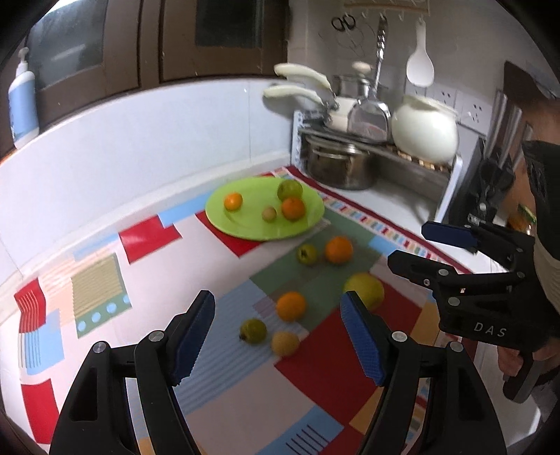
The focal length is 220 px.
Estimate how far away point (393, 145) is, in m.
0.396
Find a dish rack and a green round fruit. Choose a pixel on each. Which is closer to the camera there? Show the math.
Dish rack: pixel (436, 182), depth ≈ 47.4 cm
Green round fruit: pixel (253, 329), depth ≈ 20.3 cm
Comparison: 20.3 < 47.4
Closer to the camera: green round fruit
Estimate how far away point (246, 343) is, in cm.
21.1
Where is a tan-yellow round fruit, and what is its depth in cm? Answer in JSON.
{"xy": [284, 343], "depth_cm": 19.3}
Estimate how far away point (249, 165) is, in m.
0.489
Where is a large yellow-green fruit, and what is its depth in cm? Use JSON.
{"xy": [368, 288], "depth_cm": 21.9}
